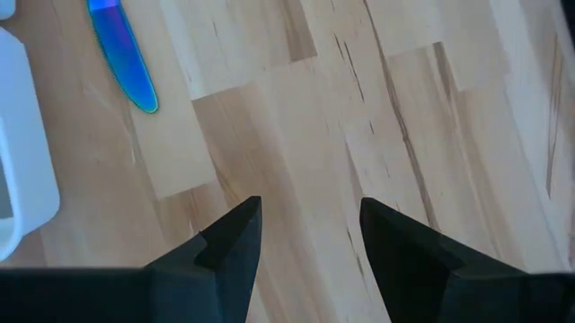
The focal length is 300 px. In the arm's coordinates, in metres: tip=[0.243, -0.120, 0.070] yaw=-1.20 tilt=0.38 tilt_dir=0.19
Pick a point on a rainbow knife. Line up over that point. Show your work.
Rainbow knife: at (112, 30)
Going straight down, the gripper lands at: (295, 192)
Offset right in the image ≈ -0.111 m
Offset up in the image ≈ 0.097 m
Image right, in the arm's axes = (cos(yaw), sin(yaw)) = (cos(-1.20), sin(-1.20)) = (0.362, -0.932)
Image up, in the arm's axes = (-sin(yaw), cos(yaw)) = (0.932, 0.362)
Move = offset right × image right + offset up × image up = -0.111 × (0.362, -0.932) + 0.097 × (0.932, 0.362) = (0.050, 0.139) m
Target = tip + move = (0.243, -0.120) + (0.050, 0.139) = (0.293, 0.019) m
Length of the move = √(0.050² + 0.139²) = 0.148 m
Lined up before moving (within 0.02 m)? 0.148 ≥ 0.02, so no
